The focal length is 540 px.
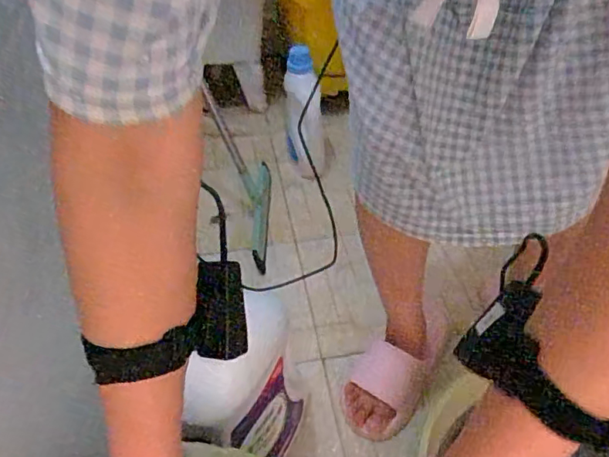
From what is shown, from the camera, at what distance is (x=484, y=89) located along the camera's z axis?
0.581 m

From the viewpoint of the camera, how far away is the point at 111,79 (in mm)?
264

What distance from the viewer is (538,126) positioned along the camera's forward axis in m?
0.580

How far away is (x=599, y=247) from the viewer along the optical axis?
286mm

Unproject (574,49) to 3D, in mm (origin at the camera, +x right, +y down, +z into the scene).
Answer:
(271, -180, 526)

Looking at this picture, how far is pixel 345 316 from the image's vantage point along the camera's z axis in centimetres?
99.8

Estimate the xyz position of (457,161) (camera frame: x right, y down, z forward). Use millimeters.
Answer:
(180, -78, 622)

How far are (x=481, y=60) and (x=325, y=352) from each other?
568 millimetres

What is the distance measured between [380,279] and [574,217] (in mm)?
302

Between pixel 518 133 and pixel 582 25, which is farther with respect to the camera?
pixel 518 133

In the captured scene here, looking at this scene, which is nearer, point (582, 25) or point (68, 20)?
point (68, 20)

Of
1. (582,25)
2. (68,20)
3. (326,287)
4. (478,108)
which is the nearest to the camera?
(68,20)

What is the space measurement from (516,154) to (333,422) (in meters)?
0.503

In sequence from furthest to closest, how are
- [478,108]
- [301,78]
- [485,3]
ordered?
[301,78], [478,108], [485,3]

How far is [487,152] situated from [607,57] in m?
0.156

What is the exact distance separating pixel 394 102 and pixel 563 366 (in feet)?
1.131

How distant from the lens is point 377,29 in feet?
1.761

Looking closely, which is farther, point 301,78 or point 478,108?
point 301,78

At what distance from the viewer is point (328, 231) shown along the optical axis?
1.175 metres

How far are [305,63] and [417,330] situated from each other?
70.1 cm

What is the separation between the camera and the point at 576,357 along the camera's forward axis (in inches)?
11.15

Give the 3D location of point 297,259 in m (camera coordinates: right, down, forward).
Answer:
(-0.014, 0.066, 1.132)

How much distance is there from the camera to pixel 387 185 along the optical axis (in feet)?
2.034
